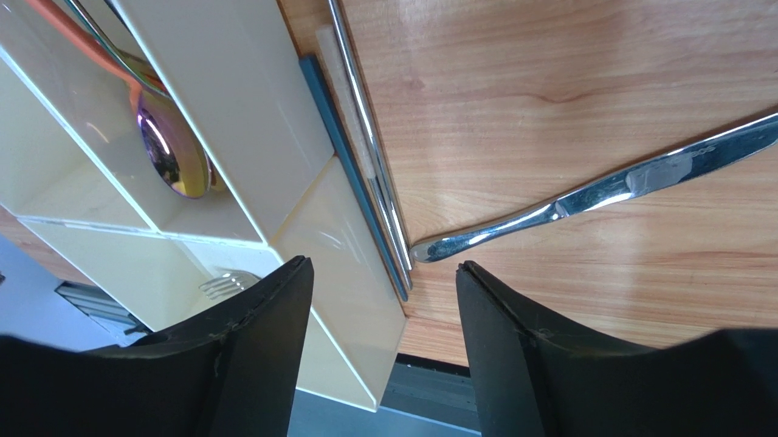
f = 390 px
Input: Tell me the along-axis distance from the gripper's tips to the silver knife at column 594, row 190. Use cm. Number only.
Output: 4.1
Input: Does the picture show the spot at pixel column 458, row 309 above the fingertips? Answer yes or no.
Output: no
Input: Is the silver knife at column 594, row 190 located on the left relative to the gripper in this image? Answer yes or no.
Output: no
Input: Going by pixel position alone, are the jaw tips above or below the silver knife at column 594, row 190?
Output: below
